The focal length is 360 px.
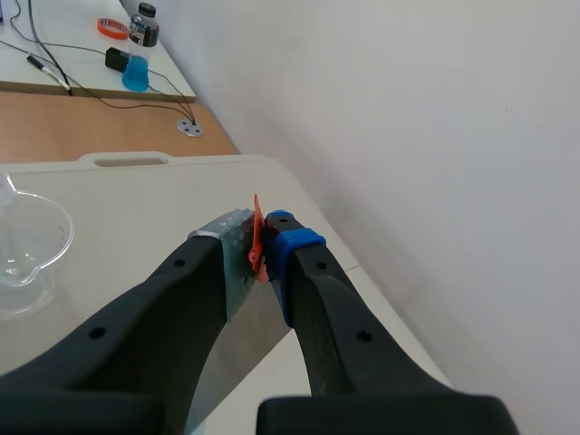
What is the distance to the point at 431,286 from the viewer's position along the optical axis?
24.95 inches

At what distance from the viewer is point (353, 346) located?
0.063 meters

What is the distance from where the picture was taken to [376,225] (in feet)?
2.307

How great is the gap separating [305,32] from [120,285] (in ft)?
2.093

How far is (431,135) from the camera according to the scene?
593 millimetres

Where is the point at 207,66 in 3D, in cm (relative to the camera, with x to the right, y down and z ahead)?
(-26.3, -44.6, 105.7)

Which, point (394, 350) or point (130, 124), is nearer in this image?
point (394, 350)

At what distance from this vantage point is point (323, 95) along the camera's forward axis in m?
0.752

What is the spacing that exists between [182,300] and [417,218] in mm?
606

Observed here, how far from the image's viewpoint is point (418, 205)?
0.631m

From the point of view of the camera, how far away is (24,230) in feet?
1.068

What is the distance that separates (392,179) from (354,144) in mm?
111

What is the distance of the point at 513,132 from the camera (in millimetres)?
505

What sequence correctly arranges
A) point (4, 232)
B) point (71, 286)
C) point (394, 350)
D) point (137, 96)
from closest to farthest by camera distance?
1. point (394, 350)
2. point (4, 232)
3. point (71, 286)
4. point (137, 96)

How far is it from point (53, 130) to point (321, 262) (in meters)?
0.874

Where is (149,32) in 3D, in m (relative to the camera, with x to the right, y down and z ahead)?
(-0.363, -0.454, 0.868)

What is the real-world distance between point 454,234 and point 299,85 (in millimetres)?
461

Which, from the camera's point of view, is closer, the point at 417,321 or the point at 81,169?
the point at 81,169

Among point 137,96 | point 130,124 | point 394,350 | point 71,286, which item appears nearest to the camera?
point 394,350

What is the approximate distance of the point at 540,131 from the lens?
0.481 meters

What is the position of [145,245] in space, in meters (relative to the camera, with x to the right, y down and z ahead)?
(-0.180, 0.036, 0.425)

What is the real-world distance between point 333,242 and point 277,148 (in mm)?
390

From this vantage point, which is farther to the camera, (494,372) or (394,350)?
(494,372)
